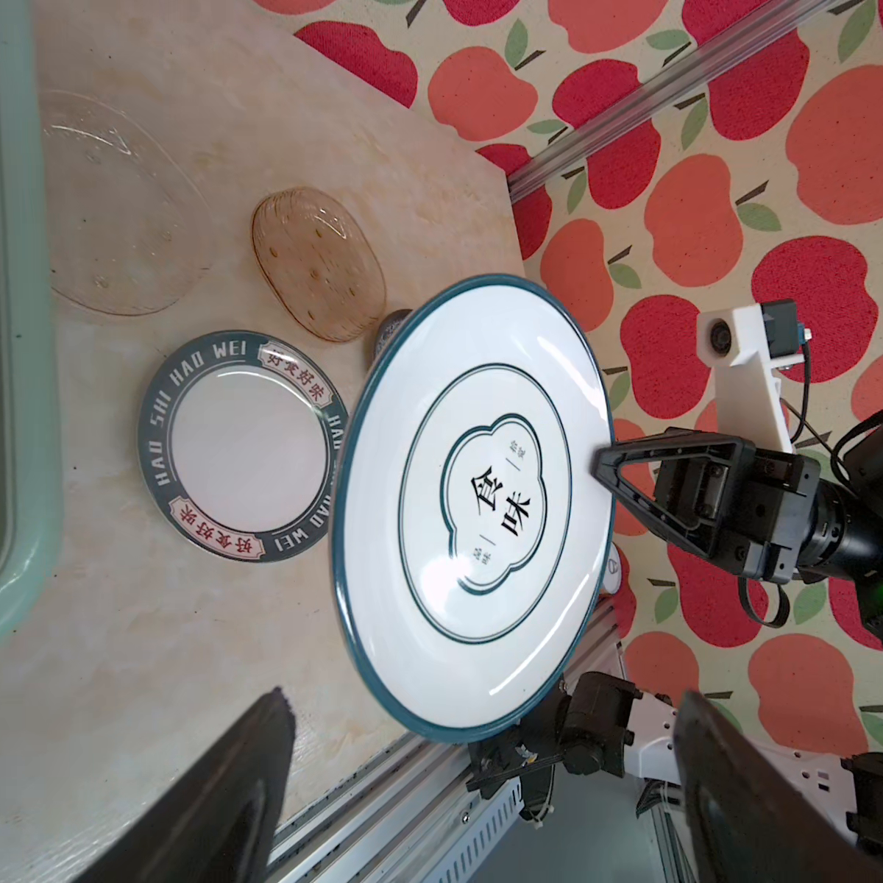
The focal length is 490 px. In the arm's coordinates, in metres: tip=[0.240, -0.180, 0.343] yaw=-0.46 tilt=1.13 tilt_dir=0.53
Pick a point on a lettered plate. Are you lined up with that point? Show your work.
Lettered plate: at (471, 531)
Going straight down, the gripper lands at: (48, 674)
Gap right in the image: about 0.072 m
Gap up in the image: about 0.053 m
Image right, in the arm's axes = (cos(yaw), sin(yaw)) = (cos(-0.46), sin(-0.46)) = (0.896, -0.444)
Image up, in the arm's axes = (-sin(yaw), cos(yaw)) = (0.444, 0.896)
Move = gap right * image right + gap up * image up = 0.072 * (0.896, -0.444) + 0.053 * (0.444, 0.896) = (0.088, 0.016) m
Goal = tip + move = (0.240, -0.180) + (0.088, 0.016) = (0.328, -0.164) m
Length of the move = sqrt(0.088^2 + 0.016^2) = 0.089 m
Lined up (within 0.02 m)? 0.089 >= 0.02, so no
